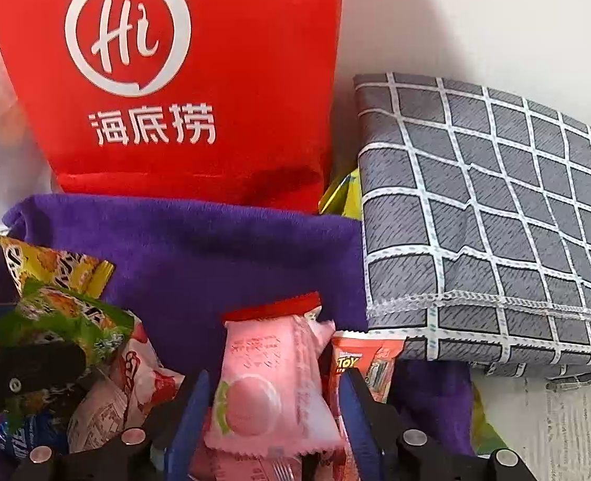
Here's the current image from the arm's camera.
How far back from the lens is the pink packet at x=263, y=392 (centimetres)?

11.5 centimetres.

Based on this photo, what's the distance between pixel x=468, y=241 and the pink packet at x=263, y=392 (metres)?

0.134 metres.

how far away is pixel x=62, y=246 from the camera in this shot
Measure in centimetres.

21.9 centimetres.

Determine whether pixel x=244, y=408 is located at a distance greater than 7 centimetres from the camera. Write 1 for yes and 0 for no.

1

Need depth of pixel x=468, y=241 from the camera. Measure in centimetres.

16.4 centimetres.

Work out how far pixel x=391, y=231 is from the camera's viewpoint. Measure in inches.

6.6 inches.

